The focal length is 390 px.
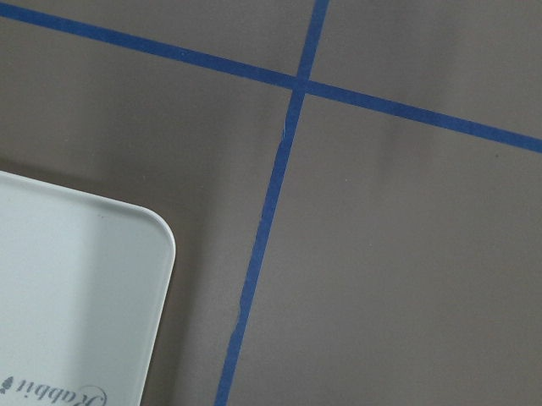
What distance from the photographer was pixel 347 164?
306mm

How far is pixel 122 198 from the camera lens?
1.006 ft

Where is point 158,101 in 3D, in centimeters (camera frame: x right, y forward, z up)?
(-8.6, 29.9, 7.7)

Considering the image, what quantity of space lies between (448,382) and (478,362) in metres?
0.030

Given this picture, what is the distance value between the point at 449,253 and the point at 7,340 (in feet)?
1.194

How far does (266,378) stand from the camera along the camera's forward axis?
325 millimetres

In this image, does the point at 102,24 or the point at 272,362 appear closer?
the point at 102,24

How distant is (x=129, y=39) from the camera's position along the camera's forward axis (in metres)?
0.294

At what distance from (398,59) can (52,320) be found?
0.340m

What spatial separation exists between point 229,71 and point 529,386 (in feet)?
1.185

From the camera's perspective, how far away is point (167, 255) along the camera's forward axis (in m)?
0.308

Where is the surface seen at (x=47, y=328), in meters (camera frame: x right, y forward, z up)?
(-0.180, 0.313, -0.102)

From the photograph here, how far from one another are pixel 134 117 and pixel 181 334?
0.177 meters

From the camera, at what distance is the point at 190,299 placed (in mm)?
316

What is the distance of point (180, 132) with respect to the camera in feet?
0.990

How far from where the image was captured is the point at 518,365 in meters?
0.327

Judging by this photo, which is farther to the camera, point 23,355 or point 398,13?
point 23,355

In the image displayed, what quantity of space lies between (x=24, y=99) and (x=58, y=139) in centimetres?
3.9

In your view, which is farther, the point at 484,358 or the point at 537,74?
the point at 484,358

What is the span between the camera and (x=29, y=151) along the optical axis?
302 mm

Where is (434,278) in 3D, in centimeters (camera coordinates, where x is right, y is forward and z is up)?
(13.3, 31.8, -6.3)
